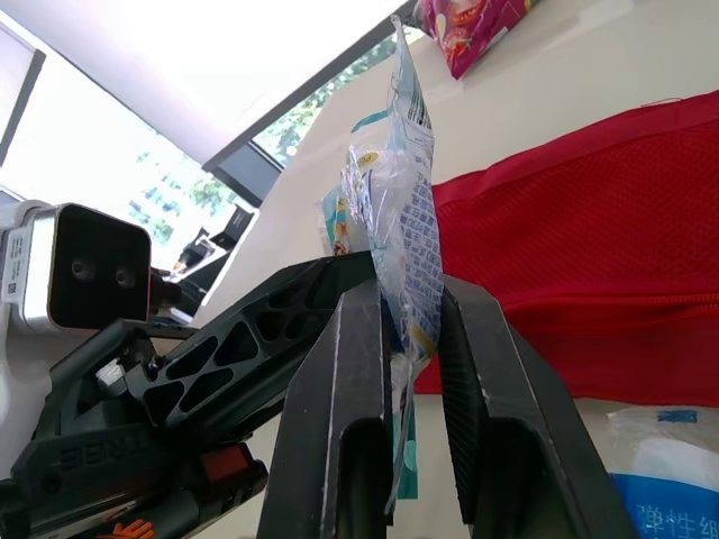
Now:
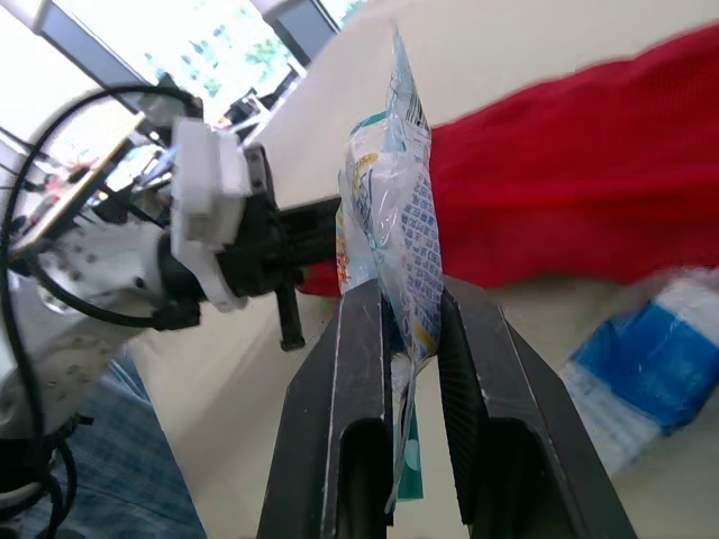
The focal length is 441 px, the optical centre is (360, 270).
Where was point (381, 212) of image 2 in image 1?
moved
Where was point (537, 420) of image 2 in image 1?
on the gripper
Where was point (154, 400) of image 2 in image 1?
out of view
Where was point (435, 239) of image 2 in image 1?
on the gripper
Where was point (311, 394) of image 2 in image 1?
on the gripper
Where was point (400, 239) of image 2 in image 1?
moved
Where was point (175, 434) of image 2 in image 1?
out of view
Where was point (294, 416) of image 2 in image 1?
on the gripper
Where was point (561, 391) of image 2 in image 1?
on the gripper
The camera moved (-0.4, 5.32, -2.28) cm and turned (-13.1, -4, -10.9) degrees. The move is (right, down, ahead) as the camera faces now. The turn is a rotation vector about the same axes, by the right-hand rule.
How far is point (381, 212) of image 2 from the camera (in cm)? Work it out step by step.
Same point in image 1: it moved, so can't triangulate
Estimated depth: about 8.2 cm
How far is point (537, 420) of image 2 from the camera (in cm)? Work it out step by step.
Same point in image 1: it moves with the camera, so can't triangulate
Estimated depth: about 6.0 cm
